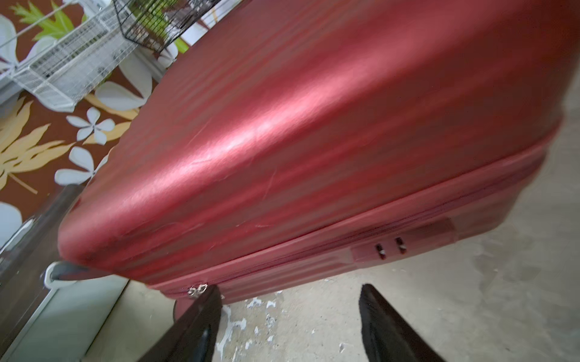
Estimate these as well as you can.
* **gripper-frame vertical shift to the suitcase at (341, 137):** 0.059 meters up.
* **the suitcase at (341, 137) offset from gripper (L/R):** 0.027 meters to the right.
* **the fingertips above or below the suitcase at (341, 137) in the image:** Below.
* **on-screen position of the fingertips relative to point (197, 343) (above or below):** Above.
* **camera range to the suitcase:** 0.105 meters.
